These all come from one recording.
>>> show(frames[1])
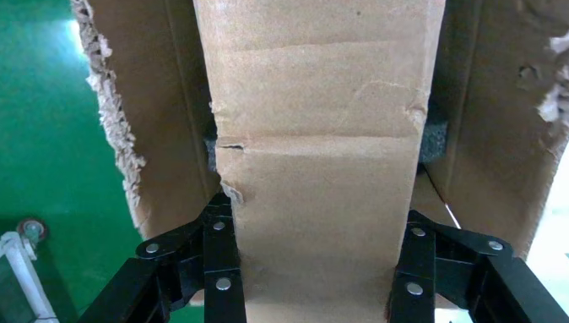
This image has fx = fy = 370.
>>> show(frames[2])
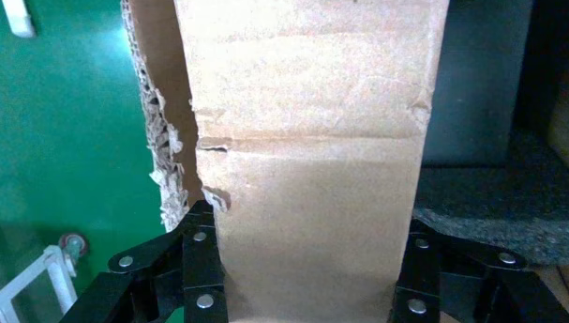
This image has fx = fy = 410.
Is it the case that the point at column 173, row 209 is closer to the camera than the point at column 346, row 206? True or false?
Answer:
False.
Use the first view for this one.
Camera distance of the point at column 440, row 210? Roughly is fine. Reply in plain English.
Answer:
The range from the camera to the point at column 440, row 210 is 39 cm.
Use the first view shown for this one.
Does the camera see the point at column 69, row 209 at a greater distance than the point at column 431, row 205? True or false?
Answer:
True.
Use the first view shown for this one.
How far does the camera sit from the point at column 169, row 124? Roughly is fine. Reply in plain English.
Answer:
In camera coordinates, the point at column 169, row 124 has a depth of 32 cm.
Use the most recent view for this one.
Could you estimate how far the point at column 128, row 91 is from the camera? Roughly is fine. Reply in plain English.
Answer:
Relative to the camera, the point at column 128, row 91 sits at a depth of 122 cm.
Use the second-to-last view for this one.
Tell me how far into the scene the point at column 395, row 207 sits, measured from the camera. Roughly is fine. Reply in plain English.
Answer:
The picture puts the point at column 395, row 207 at a depth of 10 cm.
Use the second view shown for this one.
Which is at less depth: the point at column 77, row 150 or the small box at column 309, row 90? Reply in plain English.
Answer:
The point at column 77, row 150 and the small box at column 309, row 90 differ in depth, and the closer of them is the small box at column 309, row 90.
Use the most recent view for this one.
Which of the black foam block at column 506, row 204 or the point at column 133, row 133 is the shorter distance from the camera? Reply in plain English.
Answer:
Depth-wise, of the black foam block at column 506, row 204 and the point at column 133, row 133, the nearer is the black foam block at column 506, row 204.
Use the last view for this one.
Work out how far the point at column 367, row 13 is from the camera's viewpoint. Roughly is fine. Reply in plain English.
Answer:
Measured from the camera, the point at column 367, row 13 is 8 cm away.
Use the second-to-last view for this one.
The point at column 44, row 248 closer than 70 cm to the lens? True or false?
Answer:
False.
